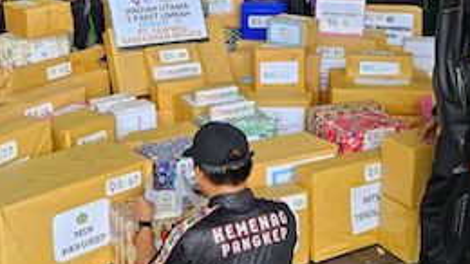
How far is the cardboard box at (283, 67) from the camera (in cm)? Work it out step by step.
Endpoints: (253, 67), (306, 67)
Real span ≈ 22.9 cm
Span in the image = 306 − 253 = 53 px
Focal length ≈ 740 px
Distance from the camera = focal length × real span / span in the image = 740 × 22.9 / 53 = 319.7 cm
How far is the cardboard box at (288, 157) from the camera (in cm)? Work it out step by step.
Endpoints: (253, 166), (336, 147)
Real span ≈ 29.6 cm
Span in the image = √((336 − 253)² + (166 − 147)²) = 85 px
Distance from the camera = focal length × real span / span in the image = 740 × 29.6 / 85 = 257.7 cm
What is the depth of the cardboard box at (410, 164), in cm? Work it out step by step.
Endpoints: (408, 129), (408, 208)
Real span ≈ 26.5 cm
Span in the image = 208 − 129 = 79 px
Distance from the camera = focal length × real span / span in the image = 740 × 26.5 / 79 = 248.2 cm
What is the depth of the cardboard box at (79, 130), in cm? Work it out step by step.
Endpoints: (51, 133), (114, 121)
Real span ≈ 23.2 cm
Span in the image = √((114 − 51)² + (133 − 121)²) = 64 px
Distance from the camera = focal length × real span / span in the image = 740 × 23.2 / 64 = 268.2 cm
